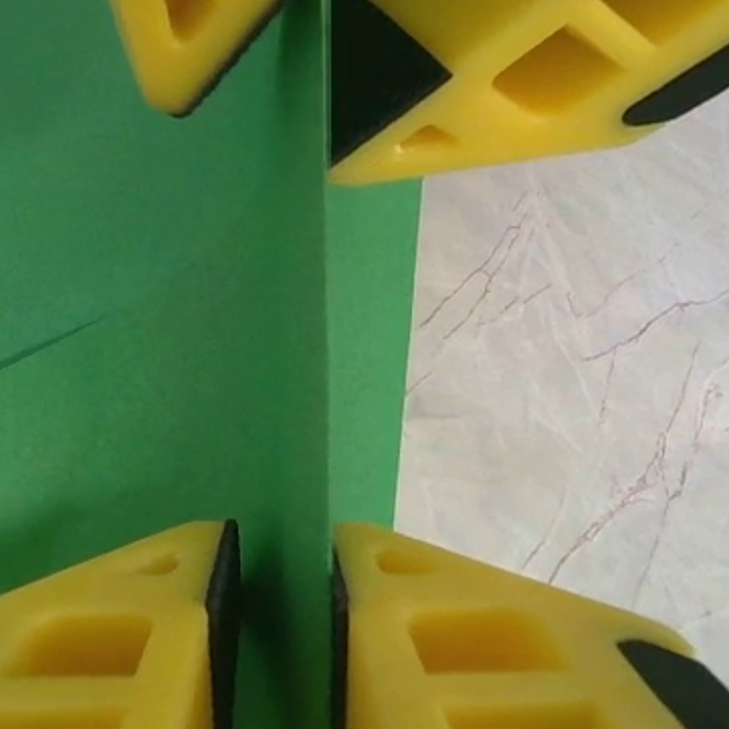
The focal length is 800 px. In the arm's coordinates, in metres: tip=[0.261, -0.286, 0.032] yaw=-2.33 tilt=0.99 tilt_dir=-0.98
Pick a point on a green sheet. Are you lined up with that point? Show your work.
Green sheet: pixel (128, 324)
Where the gripper would land if it went straight down: (270, 568)
Error right in the picture ~ -0.018 m
Error up in the picture ~ 0.035 m
Picture right, in the arm's axes = (cos(yaw), sin(yaw)) = (cos(-2.33), sin(-2.33)) = (-0.688, -0.725)
Picture up, in the arm's axes = (-sin(yaw), cos(yaw)) = (0.725, -0.688)
Move = error right * picture right + error up * picture up = -0.018 * (-0.688, -0.725) + 0.035 * (0.725, -0.688) = (0.038, -0.011) m
Target = tip + move = (0.261, -0.286) + (0.038, -0.011) = (0.299, -0.297) m
Length of the move = sqrt(0.038**2 + (-0.011)**2) = 0.040 m
Lined up (within 0.02 m)? 0.040 >= 0.02, so no
